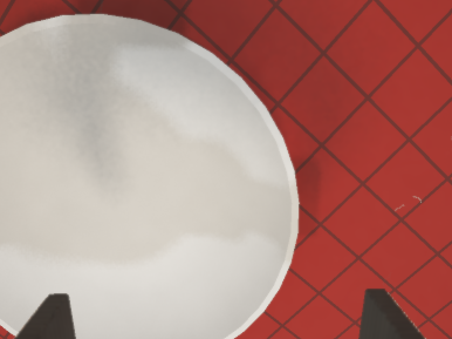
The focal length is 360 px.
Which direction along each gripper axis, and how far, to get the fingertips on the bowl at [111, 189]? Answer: left 2.1 inches, up 0.8 inches and forward 3.2 inches
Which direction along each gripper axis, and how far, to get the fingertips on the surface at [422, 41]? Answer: right 3.7 inches, up 3.5 inches and forward 3.1 inches
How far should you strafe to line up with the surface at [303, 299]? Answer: right 2.0 inches
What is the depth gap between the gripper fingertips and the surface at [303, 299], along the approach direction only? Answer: 3.2 inches
